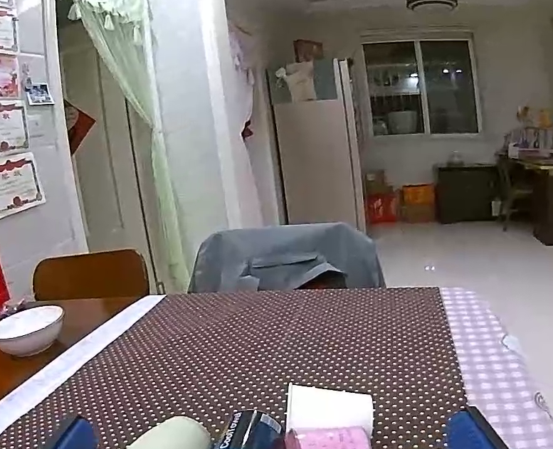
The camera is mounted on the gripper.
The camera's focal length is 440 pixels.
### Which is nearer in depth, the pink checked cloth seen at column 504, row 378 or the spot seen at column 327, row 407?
The spot seen at column 327, row 407

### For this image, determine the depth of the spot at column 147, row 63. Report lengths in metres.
2.40 m

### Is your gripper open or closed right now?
Open

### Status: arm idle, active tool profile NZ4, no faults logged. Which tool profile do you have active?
NZ4

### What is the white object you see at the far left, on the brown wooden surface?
A bowl

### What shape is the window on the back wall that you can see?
The window is rectangular.

